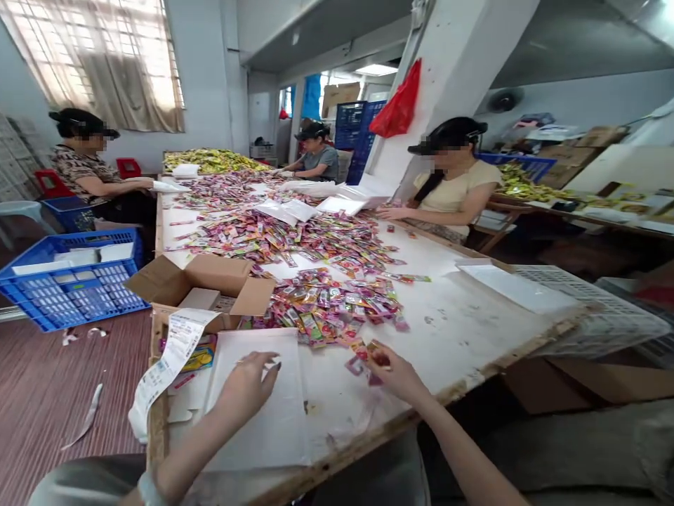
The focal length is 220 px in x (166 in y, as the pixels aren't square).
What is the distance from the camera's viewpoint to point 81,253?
1.094 metres

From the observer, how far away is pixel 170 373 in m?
0.344

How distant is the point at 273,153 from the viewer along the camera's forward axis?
15.973 ft

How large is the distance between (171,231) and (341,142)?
4407 mm

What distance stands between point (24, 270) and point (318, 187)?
5.461 feet

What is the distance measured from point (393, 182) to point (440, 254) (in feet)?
2.382

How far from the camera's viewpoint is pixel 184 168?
6.029 feet

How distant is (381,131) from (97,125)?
5.085 feet

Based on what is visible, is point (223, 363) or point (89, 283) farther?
point (89, 283)

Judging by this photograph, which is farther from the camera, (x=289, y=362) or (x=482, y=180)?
(x=482, y=180)

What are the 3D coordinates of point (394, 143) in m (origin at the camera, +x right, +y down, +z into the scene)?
(0.311, -0.832, 1.371)

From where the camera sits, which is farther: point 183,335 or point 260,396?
point 183,335

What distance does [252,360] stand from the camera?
336mm

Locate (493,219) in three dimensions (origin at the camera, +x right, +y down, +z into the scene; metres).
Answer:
(1.525, -0.451, 2.679)

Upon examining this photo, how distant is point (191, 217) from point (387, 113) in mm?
1267

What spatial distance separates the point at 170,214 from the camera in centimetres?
105.9

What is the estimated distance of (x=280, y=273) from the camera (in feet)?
2.455

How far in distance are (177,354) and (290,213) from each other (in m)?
0.783

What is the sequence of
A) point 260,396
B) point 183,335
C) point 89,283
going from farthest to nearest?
point 89,283
point 183,335
point 260,396

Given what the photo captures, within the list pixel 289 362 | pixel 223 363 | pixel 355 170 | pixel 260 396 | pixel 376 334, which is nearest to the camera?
pixel 260 396

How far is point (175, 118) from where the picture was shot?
3.345 m

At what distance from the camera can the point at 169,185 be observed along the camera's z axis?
1294mm

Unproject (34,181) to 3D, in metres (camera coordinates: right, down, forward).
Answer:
(-4.500, -1.437, 2.310)
